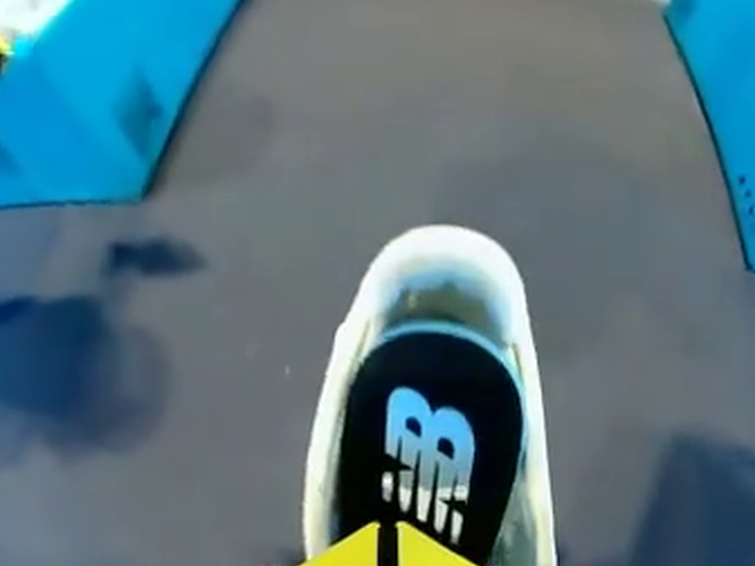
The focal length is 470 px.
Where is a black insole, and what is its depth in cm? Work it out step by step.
Location: (430, 457)
Opposite edges: (345, 424), (518, 460)
Size in the image = sqrt((518 - 345)**2 + (460 - 424)**2) = 177 px
Physical size ~ 5.4 cm
Depth = focal length * physical size / size in the image = 470 * 5.4 / 177 = 14.3 cm
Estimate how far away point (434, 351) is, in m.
0.14
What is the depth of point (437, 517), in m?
0.15
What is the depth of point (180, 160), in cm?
27.1
